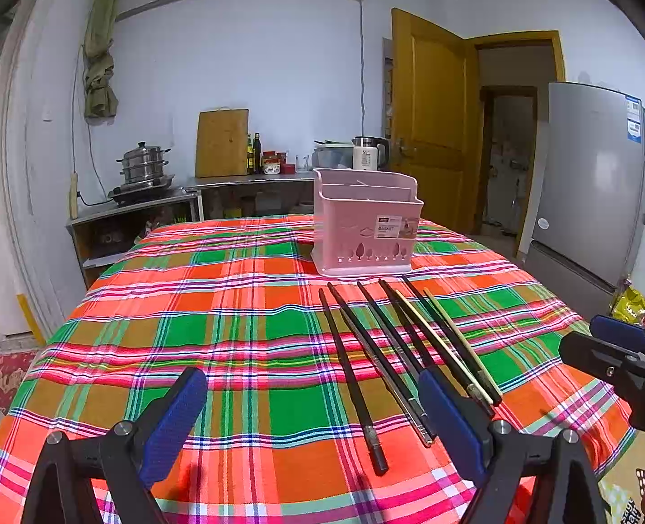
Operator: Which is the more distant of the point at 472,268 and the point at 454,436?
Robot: the point at 472,268
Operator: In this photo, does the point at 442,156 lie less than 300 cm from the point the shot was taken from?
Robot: yep
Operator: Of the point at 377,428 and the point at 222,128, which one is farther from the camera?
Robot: the point at 222,128
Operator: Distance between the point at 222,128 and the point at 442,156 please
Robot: 149.3 cm
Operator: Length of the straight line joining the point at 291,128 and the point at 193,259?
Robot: 156.8 cm
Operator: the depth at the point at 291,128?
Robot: 171.0 cm
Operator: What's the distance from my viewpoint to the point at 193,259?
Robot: 42.5 cm
